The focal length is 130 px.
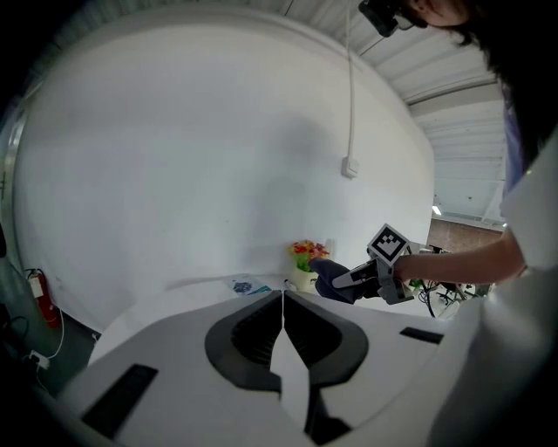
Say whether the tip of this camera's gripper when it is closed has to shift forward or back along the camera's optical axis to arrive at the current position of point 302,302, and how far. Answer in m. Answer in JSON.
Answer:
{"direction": "back", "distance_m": 0.026}

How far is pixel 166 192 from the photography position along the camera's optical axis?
381 mm

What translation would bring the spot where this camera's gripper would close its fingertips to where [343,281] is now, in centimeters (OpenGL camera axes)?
(13.7, -7.5, -16.3)

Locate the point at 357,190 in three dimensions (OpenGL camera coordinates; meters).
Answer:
(0.419, 0.193, -0.655)

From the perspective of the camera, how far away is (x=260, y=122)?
0.444 metres

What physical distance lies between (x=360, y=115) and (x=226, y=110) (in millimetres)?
764

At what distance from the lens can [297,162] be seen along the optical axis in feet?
1.713

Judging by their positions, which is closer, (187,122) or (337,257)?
(187,122)

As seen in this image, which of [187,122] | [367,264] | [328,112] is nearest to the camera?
[367,264]

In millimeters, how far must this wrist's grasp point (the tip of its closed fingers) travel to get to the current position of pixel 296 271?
429

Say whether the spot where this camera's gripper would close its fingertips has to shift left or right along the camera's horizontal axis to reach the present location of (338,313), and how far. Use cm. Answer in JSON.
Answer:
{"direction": "right", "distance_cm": 2.7}

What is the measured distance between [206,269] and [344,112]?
1.042m

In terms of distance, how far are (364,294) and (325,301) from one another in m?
0.260

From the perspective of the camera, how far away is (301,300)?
3.43 inches

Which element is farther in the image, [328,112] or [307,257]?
[328,112]

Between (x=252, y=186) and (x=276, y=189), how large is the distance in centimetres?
9.7

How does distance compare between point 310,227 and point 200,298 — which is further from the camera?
point 310,227

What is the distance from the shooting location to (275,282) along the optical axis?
0.511 metres

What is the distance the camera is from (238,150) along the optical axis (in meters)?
0.440

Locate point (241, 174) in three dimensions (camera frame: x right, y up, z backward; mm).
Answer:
(-147, 191, -460)

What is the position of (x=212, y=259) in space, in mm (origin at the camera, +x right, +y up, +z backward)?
(-268, -133, -474)

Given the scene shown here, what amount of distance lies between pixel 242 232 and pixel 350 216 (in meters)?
0.551

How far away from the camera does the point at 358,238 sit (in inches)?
28.12

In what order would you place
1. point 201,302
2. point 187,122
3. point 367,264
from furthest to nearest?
point 187,122 > point 201,302 > point 367,264

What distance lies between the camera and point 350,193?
0.640 meters

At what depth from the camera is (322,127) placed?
1.738ft

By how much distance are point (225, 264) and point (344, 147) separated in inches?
31.30
